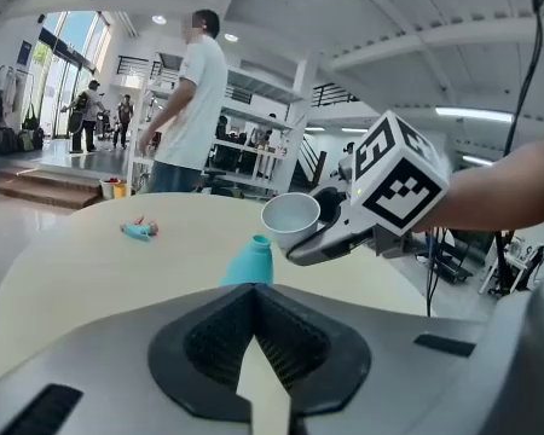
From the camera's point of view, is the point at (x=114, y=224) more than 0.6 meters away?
nope
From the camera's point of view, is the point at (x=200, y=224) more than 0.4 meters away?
yep
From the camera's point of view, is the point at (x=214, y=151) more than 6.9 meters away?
nope
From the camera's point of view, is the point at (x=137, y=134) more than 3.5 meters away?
nope
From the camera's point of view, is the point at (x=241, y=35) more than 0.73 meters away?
yep
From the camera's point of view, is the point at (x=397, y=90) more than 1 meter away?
yep
